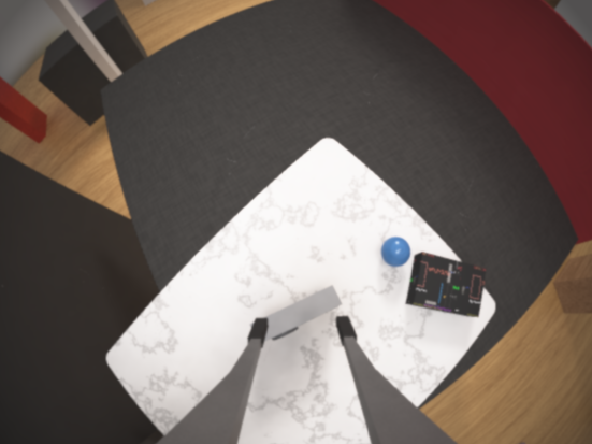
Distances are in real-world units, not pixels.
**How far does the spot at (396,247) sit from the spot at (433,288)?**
8 cm

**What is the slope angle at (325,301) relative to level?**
0°

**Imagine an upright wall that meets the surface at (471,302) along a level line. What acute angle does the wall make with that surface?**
90°

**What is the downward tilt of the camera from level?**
74°

